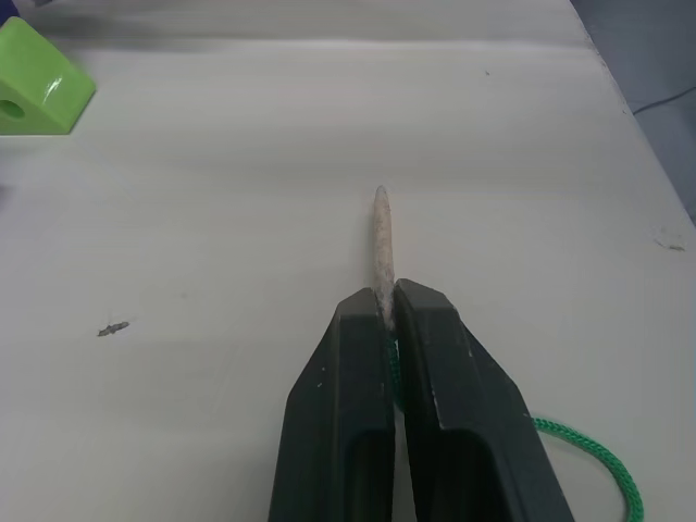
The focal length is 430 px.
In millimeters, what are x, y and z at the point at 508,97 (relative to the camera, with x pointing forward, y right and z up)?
(164, 62, 62)

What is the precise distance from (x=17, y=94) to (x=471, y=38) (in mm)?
177

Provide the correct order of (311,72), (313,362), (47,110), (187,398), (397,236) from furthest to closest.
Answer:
(311,72), (47,110), (397,236), (187,398), (313,362)

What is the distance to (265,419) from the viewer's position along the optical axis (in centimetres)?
9.3

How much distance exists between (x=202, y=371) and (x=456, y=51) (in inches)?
6.49

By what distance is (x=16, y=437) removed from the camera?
0.091 metres

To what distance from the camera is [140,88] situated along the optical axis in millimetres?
171

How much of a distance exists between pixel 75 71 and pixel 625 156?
20.0 cm

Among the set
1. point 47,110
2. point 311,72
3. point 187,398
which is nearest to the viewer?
point 187,398

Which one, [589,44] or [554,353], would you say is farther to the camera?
[589,44]

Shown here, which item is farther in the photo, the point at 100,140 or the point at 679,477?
the point at 100,140

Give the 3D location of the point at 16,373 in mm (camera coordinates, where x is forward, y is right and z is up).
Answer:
(100, -77, -27)

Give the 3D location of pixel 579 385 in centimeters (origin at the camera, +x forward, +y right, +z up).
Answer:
(9.6, 5.3, -2.9)

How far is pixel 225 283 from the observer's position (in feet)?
0.373

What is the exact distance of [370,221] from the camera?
125 mm

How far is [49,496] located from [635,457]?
4.68 inches

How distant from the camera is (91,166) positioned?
14.4 centimetres

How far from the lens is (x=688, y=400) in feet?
0.308

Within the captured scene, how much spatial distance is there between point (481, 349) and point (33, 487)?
0.092 metres

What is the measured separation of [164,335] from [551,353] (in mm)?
93

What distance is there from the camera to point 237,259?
0.388ft

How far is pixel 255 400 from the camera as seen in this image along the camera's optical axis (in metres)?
0.095
